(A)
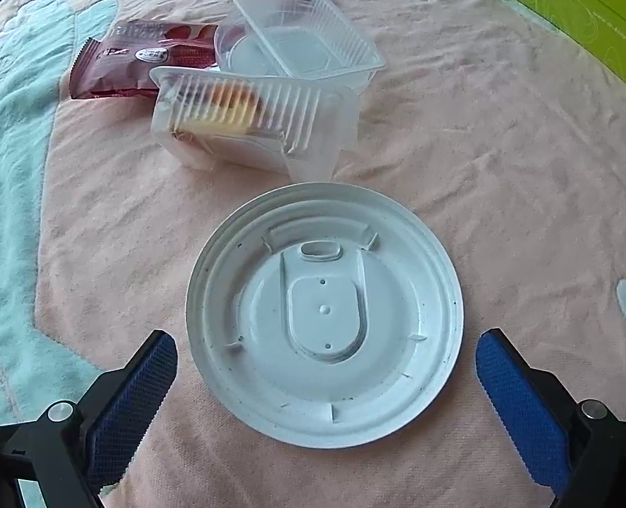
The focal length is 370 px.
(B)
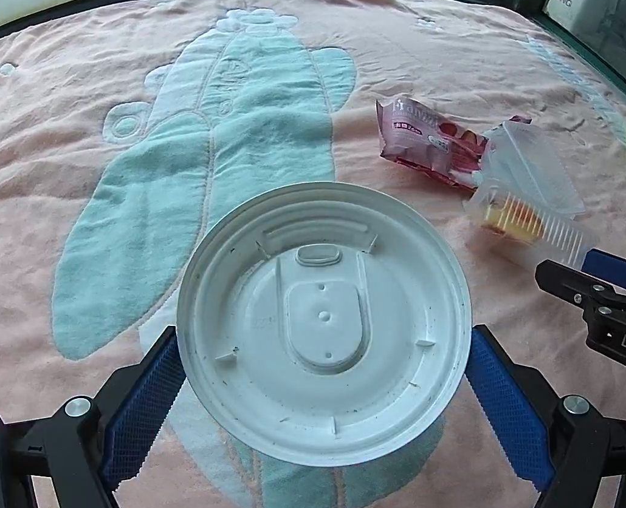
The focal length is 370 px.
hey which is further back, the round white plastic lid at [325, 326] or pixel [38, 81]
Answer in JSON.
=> {"answer": "pixel [38, 81]"}
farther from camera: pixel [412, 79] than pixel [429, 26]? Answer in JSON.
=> {"answer": false}
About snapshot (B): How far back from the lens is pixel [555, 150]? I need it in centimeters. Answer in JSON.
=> {"answer_cm": 31.9}
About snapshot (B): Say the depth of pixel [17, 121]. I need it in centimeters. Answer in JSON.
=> {"answer_cm": 25.0}
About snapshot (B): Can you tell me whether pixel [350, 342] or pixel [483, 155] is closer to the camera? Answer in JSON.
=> {"answer": "pixel [350, 342]"}
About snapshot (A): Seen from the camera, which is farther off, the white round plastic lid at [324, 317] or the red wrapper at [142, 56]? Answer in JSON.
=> {"answer": "red wrapper"}
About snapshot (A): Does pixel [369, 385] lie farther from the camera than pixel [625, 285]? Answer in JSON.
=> {"answer": false}
